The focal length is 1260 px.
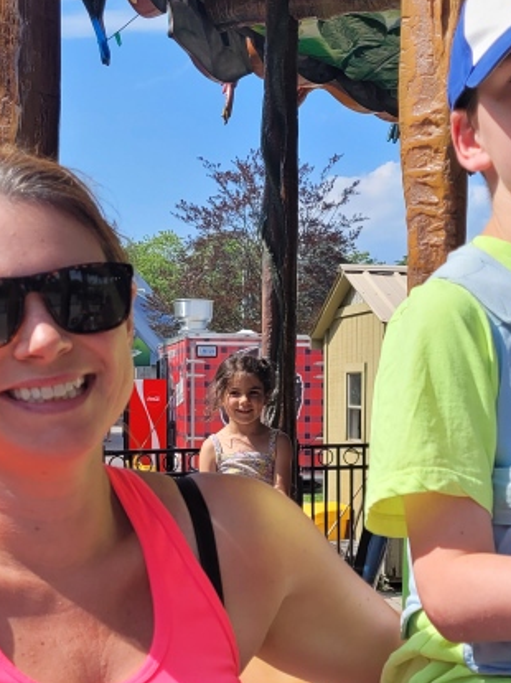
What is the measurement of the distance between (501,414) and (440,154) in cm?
175

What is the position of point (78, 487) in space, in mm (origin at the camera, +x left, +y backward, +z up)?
(193, -1369, -160)

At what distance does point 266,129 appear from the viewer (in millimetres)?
7840

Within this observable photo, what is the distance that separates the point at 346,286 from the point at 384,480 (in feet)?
92.5

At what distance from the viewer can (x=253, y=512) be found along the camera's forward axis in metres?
1.54

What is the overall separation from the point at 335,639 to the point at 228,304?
40581 mm

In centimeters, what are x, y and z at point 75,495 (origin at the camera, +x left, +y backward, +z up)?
(20, -137, -17)

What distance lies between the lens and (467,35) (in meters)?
1.63

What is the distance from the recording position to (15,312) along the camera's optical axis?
1.34m

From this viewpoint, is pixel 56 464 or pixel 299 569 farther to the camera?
pixel 299 569

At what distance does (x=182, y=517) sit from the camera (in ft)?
4.91

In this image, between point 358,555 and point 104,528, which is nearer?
point 104,528

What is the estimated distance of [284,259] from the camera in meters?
7.70

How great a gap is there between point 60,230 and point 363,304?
1067 inches

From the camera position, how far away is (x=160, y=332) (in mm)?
42695

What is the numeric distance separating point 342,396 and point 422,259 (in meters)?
27.8

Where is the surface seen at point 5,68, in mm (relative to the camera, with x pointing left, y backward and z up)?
(730, -3818, 790)

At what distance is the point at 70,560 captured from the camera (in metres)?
1.37

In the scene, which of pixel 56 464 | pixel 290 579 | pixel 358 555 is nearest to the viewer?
pixel 56 464

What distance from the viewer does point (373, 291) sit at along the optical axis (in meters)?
25.8

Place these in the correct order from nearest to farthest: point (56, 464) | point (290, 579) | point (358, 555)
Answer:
1. point (56, 464)
2. point (290, 579)
3. point (358, 555)

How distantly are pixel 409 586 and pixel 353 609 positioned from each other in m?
0.09
